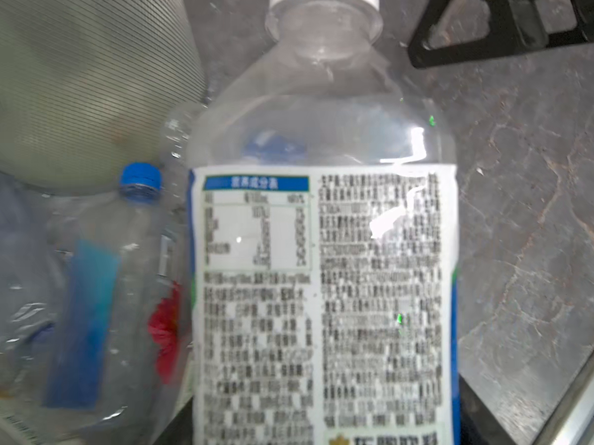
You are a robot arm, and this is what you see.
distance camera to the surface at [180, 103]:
340 mm
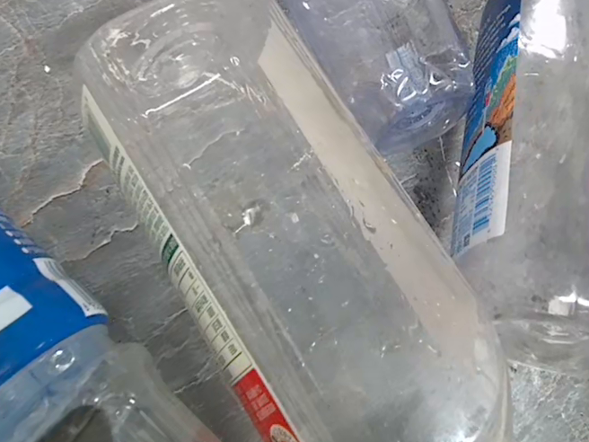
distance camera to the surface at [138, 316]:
203 mm
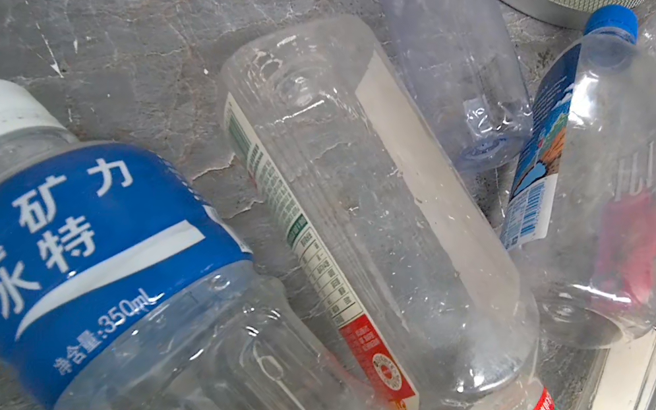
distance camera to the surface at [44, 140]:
157 mm
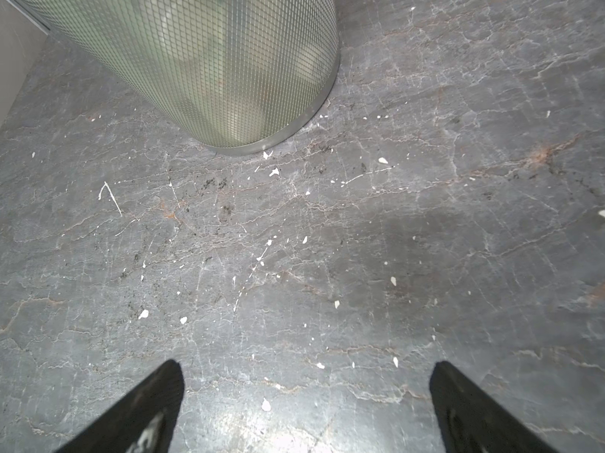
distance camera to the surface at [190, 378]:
238 mm
